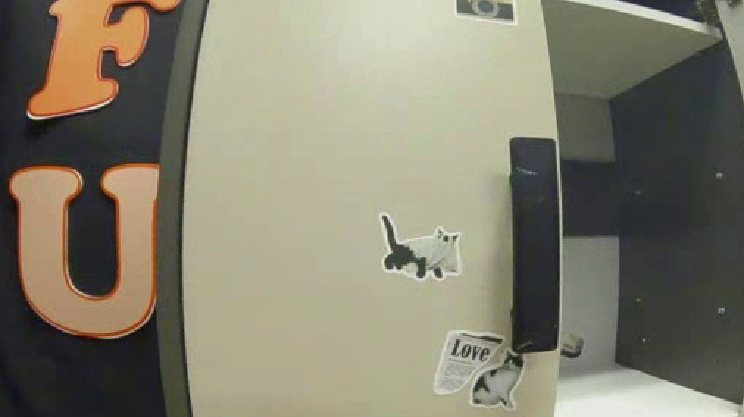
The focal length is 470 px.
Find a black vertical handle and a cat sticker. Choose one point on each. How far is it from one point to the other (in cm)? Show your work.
Black vertical handle: at (533, 150), depth: about 26.6 cm
Cat sticker: at (427, 256), depth: about 29.6 cm
Difference in the image plane: about 9.5 cm
Depth difference = 29.6 - 26.6 = 3.0 cm
Straight-line distance = sqrt(difference in the image plane^2 + depth difference^2) = sqrt(9.5^2 + 3.0^2) = 10.0 cm
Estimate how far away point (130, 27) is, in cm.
70.7
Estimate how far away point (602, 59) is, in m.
0.482
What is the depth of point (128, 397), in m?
0.666
